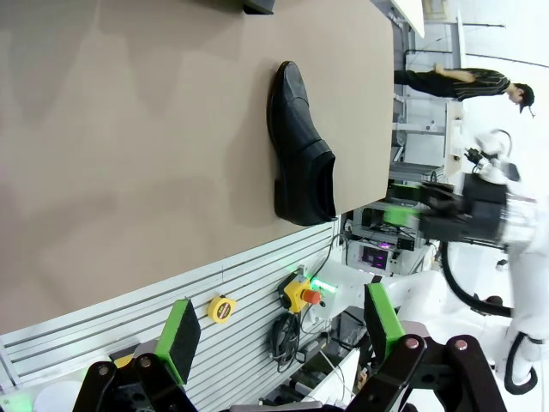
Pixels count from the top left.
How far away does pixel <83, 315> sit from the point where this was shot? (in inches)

16.8 in

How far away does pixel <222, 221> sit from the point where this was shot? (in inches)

17.7 in

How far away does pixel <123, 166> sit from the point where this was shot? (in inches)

12.5 in

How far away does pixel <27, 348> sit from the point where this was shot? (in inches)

13.5 in

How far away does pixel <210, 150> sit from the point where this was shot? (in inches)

16.1 in

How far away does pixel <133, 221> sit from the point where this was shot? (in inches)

13.3 in

